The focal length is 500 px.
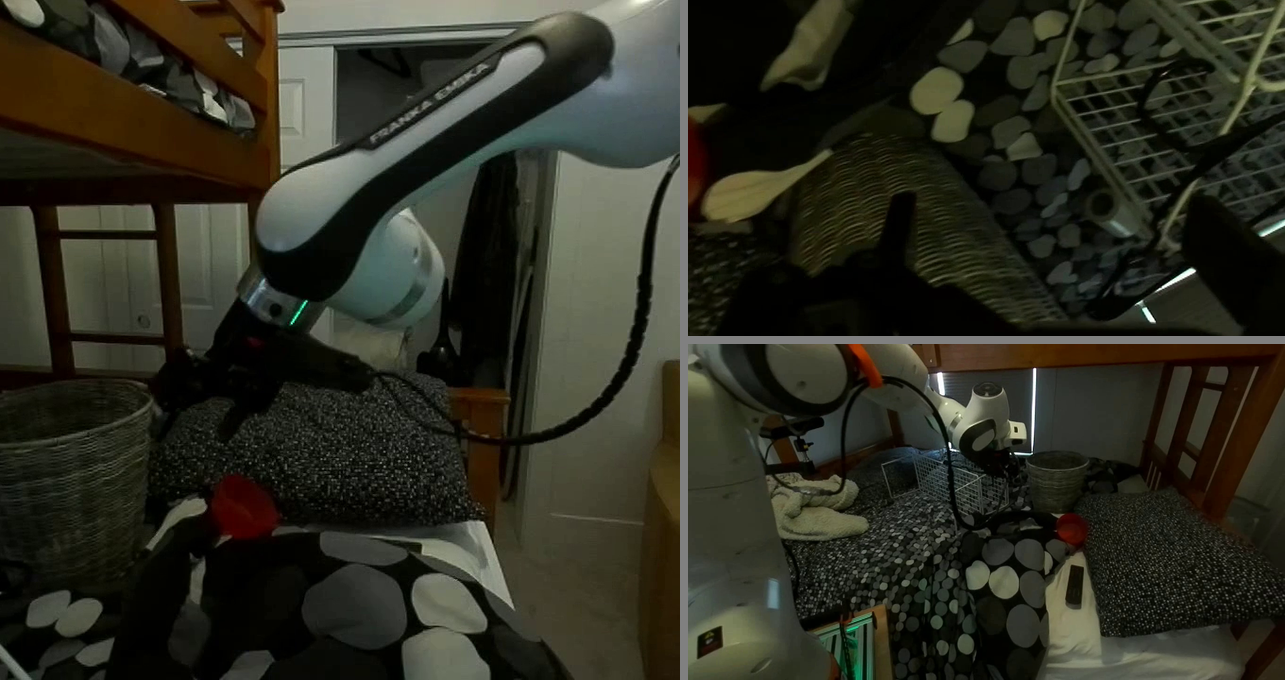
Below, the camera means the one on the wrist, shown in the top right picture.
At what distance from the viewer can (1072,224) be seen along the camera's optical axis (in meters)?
0.87

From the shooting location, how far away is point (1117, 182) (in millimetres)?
531

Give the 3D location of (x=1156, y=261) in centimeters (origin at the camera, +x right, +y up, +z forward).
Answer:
(37.6, -20.7, 114.3)

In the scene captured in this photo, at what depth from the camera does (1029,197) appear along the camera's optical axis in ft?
2.39

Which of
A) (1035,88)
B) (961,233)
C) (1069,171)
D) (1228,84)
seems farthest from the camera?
(1069,171)

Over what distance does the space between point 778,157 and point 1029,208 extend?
1.420 feet

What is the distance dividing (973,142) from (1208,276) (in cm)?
44.9

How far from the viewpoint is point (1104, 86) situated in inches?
24.98

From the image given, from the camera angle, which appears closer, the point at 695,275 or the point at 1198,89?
the point at 695,275

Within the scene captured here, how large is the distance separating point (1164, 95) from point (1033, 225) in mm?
277

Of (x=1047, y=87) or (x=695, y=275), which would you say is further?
(x=1047, y=87)

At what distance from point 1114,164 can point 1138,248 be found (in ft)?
1.91

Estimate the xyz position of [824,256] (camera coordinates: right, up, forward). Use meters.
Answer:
(-0.144, -0.079, 0.435)

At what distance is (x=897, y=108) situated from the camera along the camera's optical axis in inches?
19.24

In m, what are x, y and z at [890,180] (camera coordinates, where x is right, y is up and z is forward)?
(-0.095, -0.013, 0.485)

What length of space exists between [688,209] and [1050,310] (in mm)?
315

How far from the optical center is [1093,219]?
869mm

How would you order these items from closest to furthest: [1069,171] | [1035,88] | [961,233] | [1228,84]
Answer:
1. [1228,84]
2. [961,233]
3. [1035,88]
4. [1069,171]

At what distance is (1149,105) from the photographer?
673 mm

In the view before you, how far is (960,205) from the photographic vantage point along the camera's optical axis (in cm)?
49.2

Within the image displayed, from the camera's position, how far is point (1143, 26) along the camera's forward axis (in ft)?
1.85

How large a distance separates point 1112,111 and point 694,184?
0.48m

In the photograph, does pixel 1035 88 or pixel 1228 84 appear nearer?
pixel 1228 84
